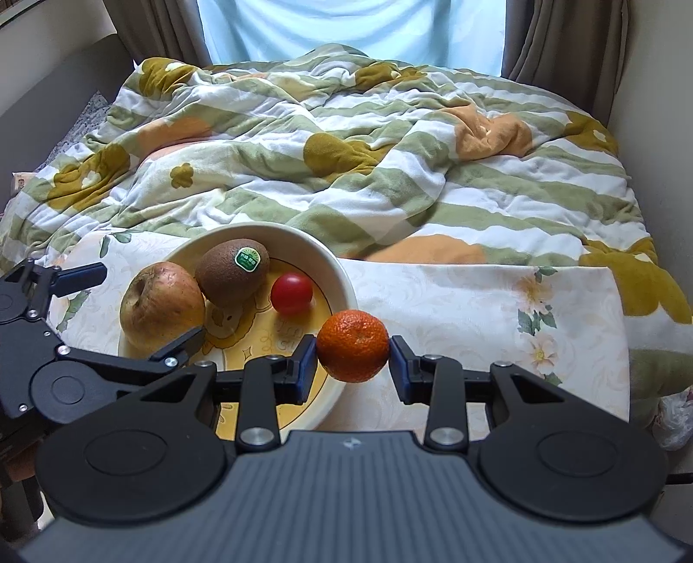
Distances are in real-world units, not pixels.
[request] From the spot at pixel 501,369, how far is the spot at pixel 278,345?
[reply] Estimated: 17.8cm.
[request] At what distance from the camera does the spot at pixel 315,157 appear?
[reply] Looks like 60.3cm.
[request] Where along the depth axis is the spot at pixel 339,173, counting from the camera?
[reply] About 59.6cm.
[request] Is the spot at pixel 296,154 nearer than 50cm to the camera or not? Reply YES or NO.
[reply] NO
[request] Depth reading at the spot at pixel 501,369?
[reply] I'd estimate 8.6cm.
[request] how far away is the spot at pixel 278,345 from the camera in this shot
[reply] Looks like 23.1cm.
